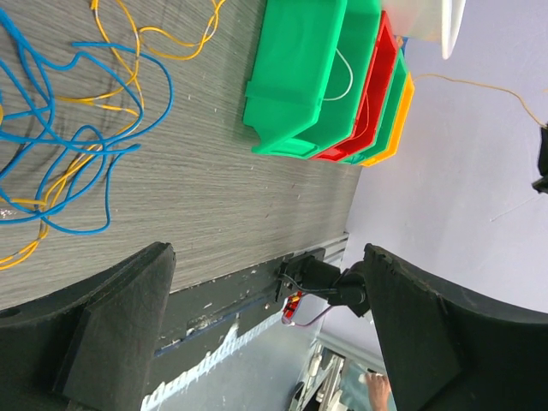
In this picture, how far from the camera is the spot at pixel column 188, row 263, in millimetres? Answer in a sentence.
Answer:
In this image, the depth of the spot at pixel column 188, row 263 is roughly 322 millimetres.
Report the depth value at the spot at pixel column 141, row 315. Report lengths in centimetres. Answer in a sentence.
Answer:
The camera sees the spot at pixel column 141, row 315 at a depth of 11.1 centimetres.
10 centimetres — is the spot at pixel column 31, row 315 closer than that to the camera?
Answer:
Yes.
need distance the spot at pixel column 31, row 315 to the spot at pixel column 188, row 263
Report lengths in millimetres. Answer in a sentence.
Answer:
The distance from the spot at pixel column 31, row 315 to the spot at pixel column 188, row 263 is 259 millimetres.
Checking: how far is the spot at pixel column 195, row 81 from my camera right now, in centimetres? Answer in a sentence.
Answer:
The spot at pixel column 195, row 81 sits 26.1 centimetres from the camera.
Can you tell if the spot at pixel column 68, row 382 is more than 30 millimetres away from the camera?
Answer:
Yes.
